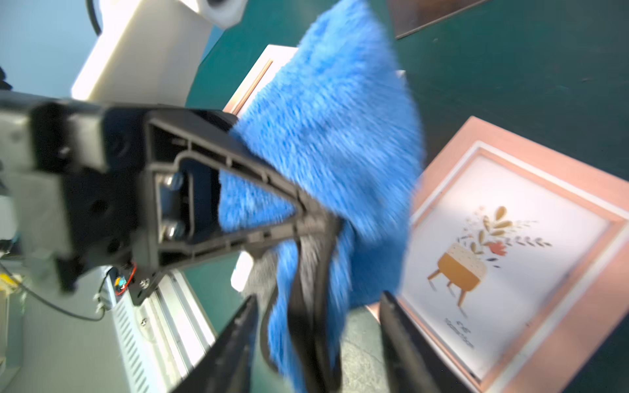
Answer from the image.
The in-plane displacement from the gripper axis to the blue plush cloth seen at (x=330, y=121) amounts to 0.2 inches right and 2.9 inches up.
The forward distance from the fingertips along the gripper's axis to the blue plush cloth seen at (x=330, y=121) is 0.7 inches.
